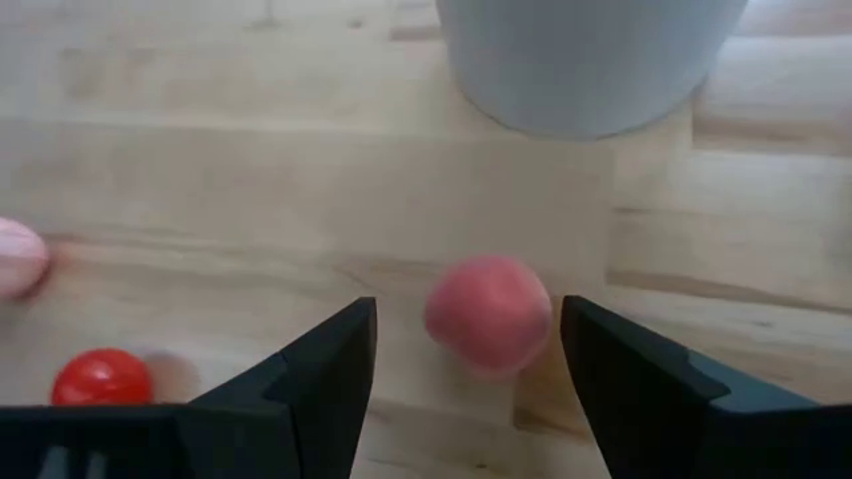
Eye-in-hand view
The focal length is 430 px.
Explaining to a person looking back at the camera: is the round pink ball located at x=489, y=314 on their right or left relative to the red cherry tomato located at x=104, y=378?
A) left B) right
A
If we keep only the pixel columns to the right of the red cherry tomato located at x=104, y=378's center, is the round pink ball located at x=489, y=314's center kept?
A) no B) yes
B
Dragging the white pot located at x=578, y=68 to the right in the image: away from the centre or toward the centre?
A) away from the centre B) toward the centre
A
